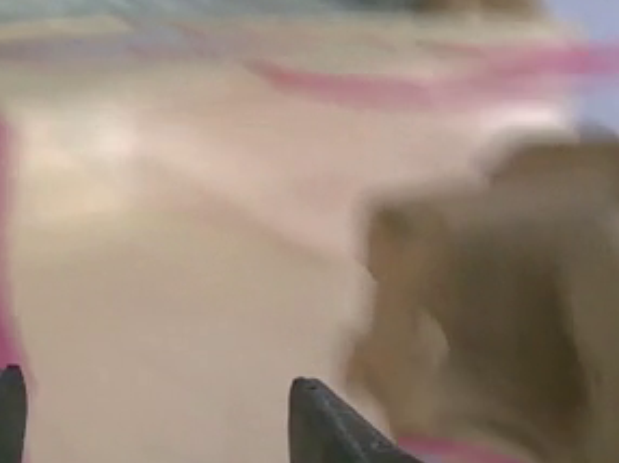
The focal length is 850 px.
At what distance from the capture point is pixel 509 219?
19.5 cm

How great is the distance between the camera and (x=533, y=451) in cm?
16.5

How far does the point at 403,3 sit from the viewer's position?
2.200 ft

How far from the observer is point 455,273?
0.200 meters

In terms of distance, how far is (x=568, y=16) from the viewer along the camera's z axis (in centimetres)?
80.4

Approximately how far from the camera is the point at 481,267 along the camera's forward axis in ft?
0.640

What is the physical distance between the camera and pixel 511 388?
181 millimetres

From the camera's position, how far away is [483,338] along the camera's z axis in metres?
0.192
